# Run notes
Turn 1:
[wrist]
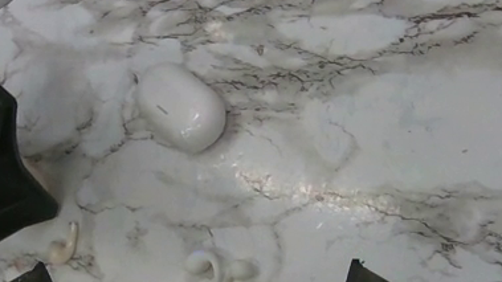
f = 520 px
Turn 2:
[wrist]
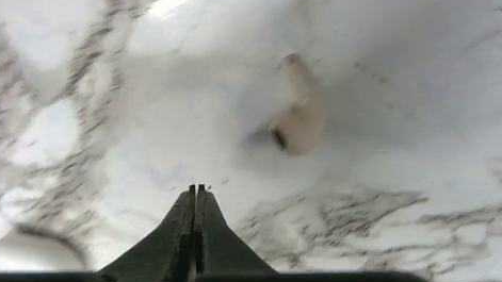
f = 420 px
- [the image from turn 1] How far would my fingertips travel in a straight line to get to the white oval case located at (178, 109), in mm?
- 181 mm
